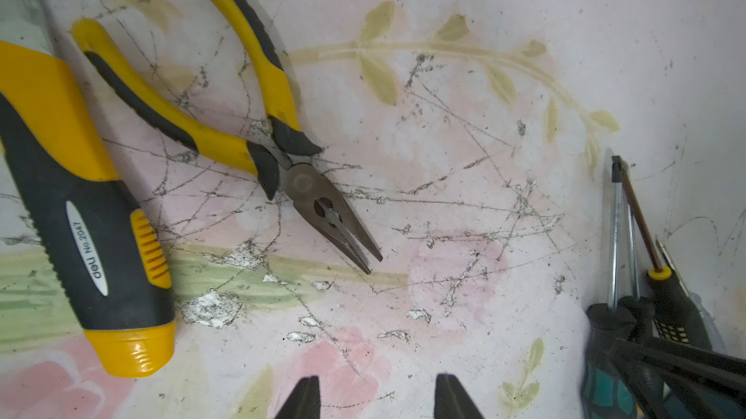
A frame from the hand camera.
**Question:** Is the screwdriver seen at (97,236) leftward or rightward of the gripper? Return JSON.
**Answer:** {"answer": "left"}

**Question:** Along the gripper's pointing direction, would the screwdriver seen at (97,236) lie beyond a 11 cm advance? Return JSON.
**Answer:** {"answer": false}

